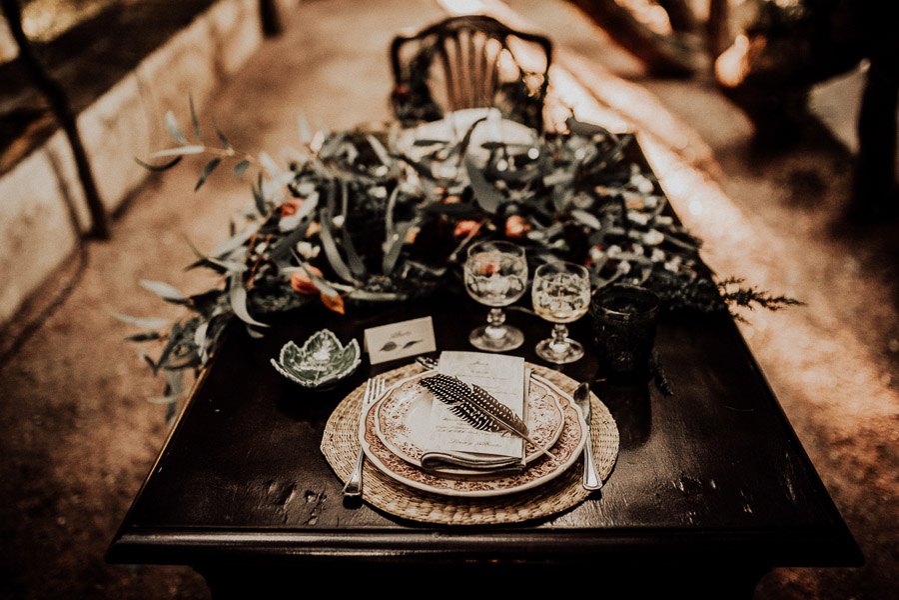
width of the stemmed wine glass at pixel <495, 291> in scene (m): 0.076
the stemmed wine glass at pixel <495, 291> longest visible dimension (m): 0.150
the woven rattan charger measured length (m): 0.319
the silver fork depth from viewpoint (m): 1.231
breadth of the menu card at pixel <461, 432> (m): 0.116
